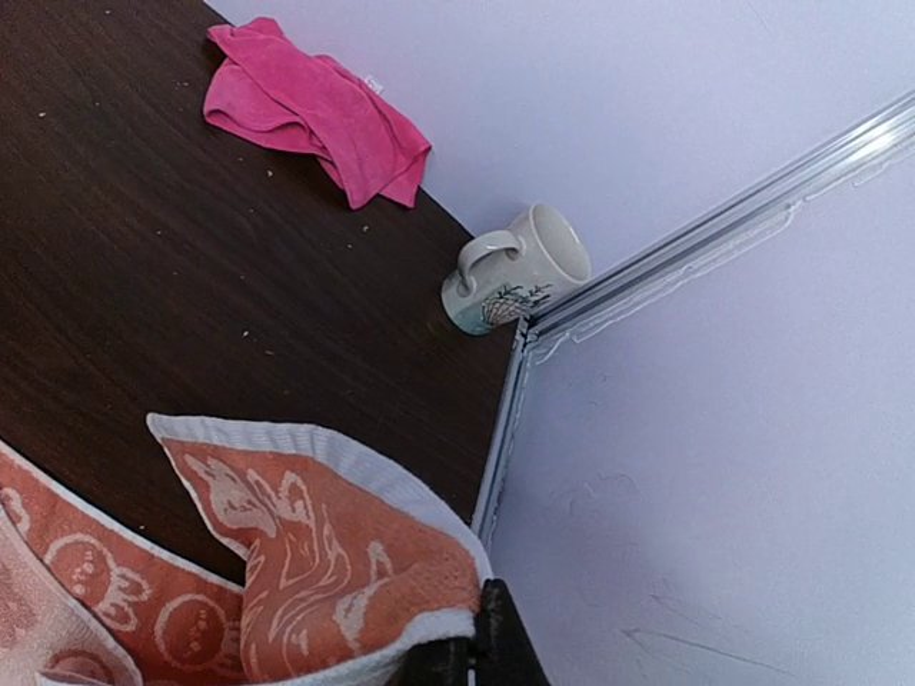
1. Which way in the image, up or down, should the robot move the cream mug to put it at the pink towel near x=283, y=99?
up
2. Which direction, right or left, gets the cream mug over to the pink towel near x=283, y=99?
left
